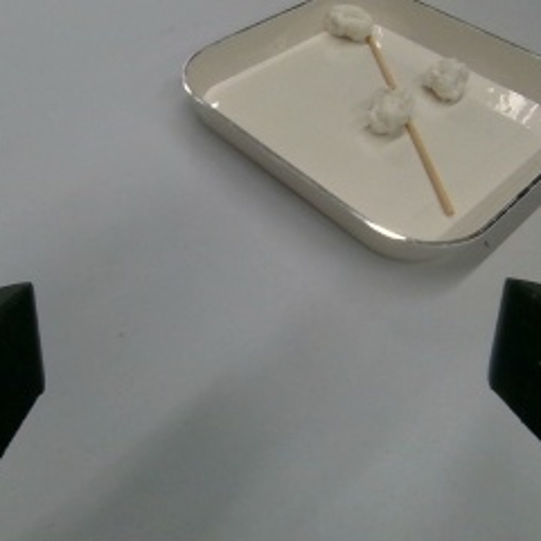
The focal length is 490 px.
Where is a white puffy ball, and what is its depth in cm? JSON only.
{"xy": [447, 73], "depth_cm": 23.2}
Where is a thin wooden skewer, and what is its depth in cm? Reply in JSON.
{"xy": [370, 41], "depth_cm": 26.8}
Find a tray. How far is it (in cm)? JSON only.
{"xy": [282, 82], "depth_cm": 24.7}
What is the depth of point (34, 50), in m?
0.265
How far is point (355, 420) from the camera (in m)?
0.148
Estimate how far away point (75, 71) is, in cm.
25.4
